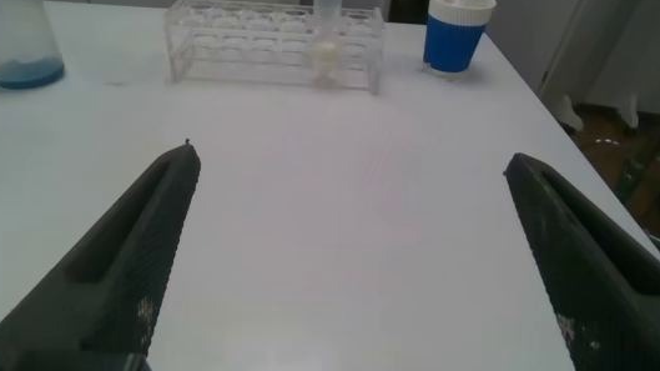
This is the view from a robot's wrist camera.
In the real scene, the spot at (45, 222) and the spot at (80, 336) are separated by 28.4 cm, point to point.
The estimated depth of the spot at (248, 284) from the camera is 26.4 cm.
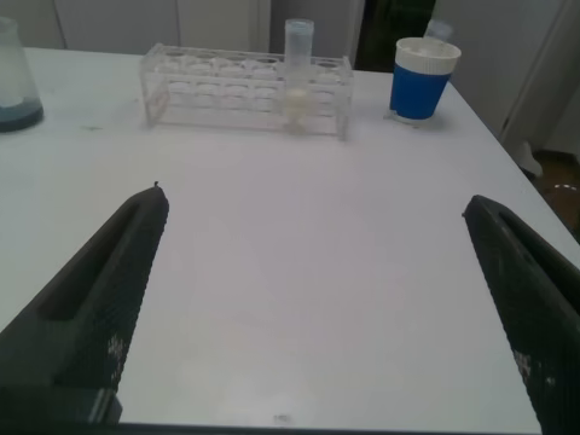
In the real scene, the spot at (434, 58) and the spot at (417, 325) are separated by 32.9 cm, point to point.
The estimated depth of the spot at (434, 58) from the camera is 45.9 cm.
